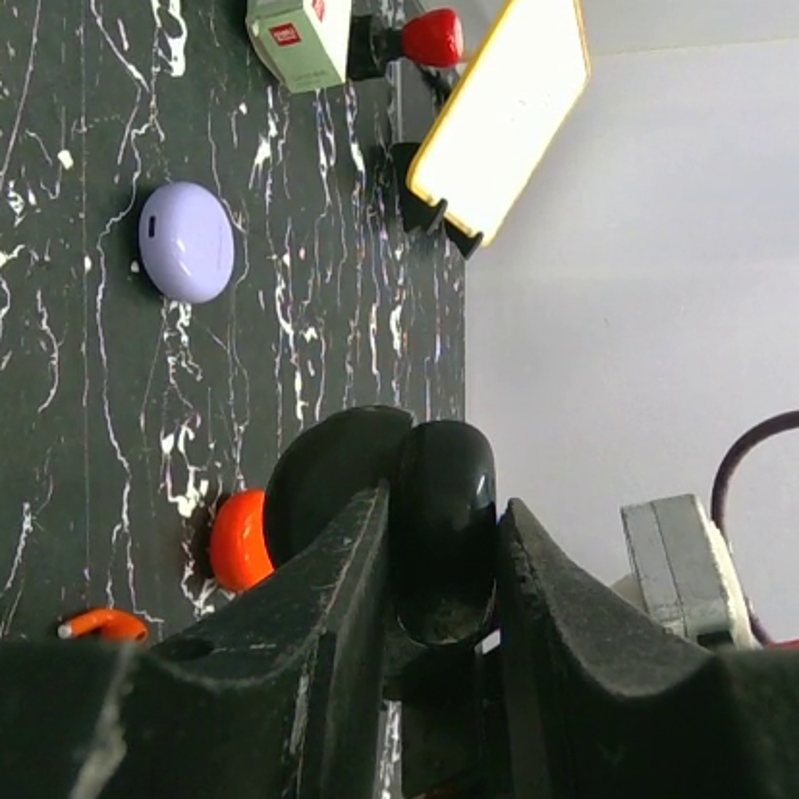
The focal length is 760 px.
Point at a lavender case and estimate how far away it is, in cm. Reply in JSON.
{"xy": [188, 242], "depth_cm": 30.1}
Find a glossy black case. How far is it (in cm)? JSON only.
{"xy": [446, 491], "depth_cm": 13.4}
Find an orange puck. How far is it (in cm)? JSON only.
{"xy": [240, 539], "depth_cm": 34.3}
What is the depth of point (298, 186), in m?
0.439
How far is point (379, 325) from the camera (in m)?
0.575
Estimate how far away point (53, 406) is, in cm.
25.7
